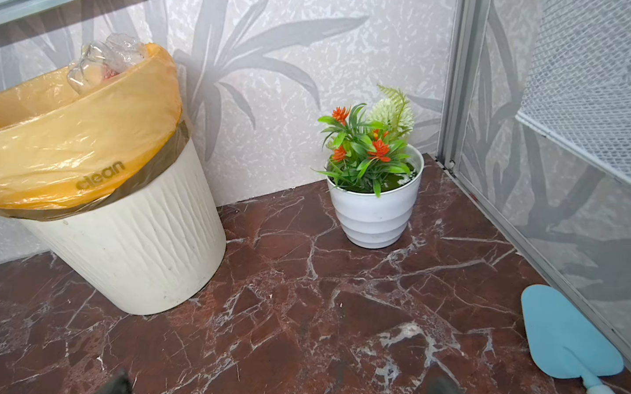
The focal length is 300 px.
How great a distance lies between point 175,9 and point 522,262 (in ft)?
1.923

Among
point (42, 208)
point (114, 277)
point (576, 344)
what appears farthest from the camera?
point (114, 277)

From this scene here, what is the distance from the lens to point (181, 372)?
0.350 m

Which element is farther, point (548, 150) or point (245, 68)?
point (245, 68)

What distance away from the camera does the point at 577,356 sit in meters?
0.323

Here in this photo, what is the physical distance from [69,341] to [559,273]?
0.726 metres

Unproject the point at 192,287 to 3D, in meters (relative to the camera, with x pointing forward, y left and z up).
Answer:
(0.429, 0.191, -0.131)

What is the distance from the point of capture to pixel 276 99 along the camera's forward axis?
0.545 meters

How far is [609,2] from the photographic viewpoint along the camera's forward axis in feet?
1.147

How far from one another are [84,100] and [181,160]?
127 millimetres

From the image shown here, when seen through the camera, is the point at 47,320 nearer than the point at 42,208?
No

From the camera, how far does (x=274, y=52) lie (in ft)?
1.653

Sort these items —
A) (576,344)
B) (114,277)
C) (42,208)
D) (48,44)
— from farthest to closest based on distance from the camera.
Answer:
(48,44) → (114,277) → (576,344) → (42,208)

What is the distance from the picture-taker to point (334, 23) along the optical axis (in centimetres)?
50.0

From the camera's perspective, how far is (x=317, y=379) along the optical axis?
0.332 m

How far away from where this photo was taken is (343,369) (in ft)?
1.108

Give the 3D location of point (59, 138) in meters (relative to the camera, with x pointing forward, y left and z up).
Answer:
(0.246, 0.235, 0.051)

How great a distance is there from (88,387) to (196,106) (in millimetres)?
438

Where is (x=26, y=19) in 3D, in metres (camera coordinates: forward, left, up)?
(0.400, 0.427, 0.246)

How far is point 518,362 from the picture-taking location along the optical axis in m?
0.331

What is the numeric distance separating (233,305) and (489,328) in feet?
1.057

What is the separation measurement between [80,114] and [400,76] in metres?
0.496
